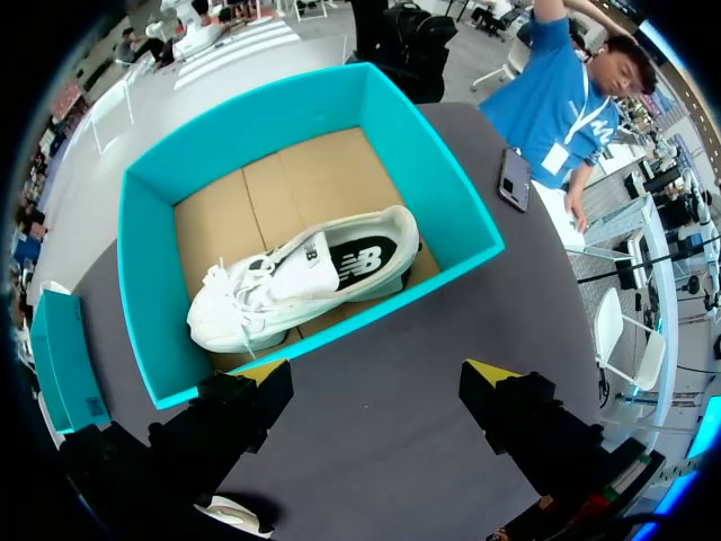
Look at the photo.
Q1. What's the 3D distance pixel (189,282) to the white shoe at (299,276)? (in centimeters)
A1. approx 22 cm

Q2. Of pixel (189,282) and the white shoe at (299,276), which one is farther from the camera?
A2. Looks like pixel (189,282).

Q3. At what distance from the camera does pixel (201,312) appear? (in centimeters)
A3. The depth is 21 cm.

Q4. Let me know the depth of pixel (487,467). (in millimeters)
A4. Its depth is about 288 mm.

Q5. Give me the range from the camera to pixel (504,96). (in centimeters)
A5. Around 51 cm.

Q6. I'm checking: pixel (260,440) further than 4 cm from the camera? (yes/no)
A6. yes

